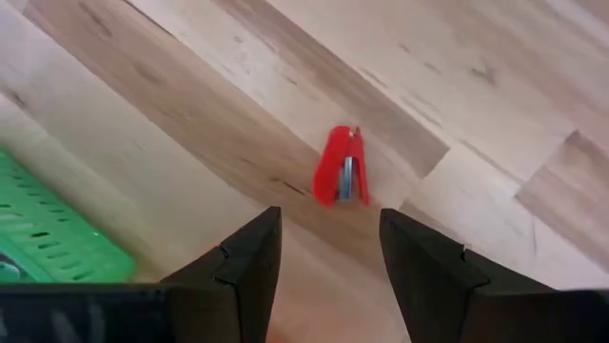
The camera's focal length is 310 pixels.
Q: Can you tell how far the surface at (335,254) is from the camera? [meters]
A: The camera is 0.164m from the surface at (335,254).
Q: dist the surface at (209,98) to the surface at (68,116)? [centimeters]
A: 8.6cm or so.
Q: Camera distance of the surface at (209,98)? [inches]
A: Approximately 6.6in.
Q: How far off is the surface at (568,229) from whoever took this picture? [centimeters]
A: Looks like 15.0cm.
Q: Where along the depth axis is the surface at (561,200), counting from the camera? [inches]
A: Close to 5.9in.
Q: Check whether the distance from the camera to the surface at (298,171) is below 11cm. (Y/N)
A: N.
